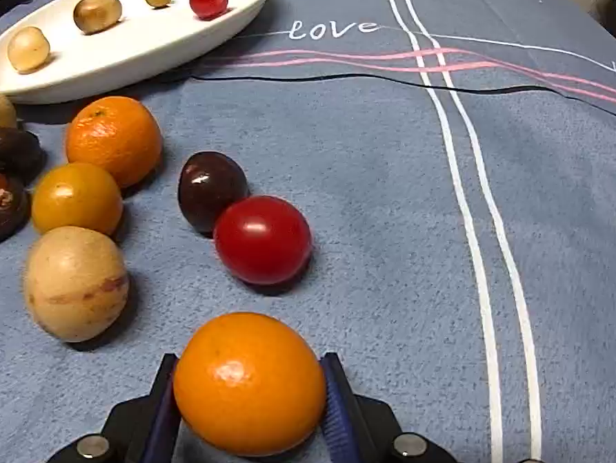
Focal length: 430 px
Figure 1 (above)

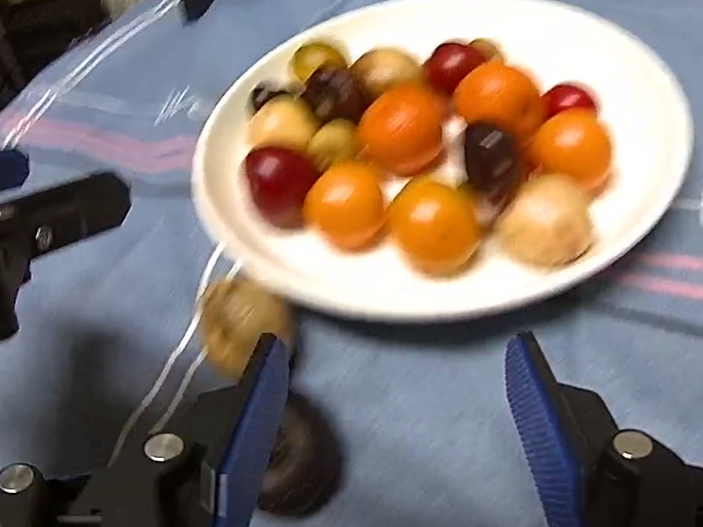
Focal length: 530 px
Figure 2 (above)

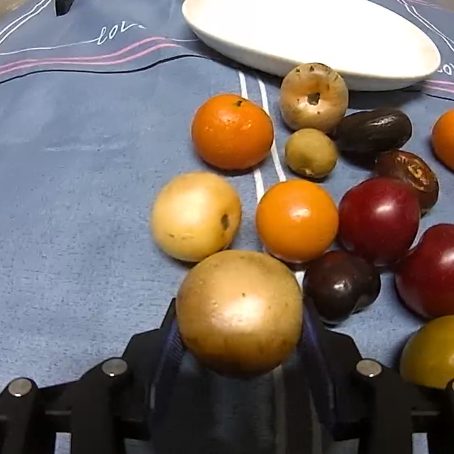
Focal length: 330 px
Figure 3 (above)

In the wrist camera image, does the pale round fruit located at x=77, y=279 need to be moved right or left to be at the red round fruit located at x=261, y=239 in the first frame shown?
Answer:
right
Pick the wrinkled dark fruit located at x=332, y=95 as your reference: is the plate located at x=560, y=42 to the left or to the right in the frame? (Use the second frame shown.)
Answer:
right
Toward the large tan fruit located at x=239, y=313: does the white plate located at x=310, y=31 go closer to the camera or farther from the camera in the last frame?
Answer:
closer
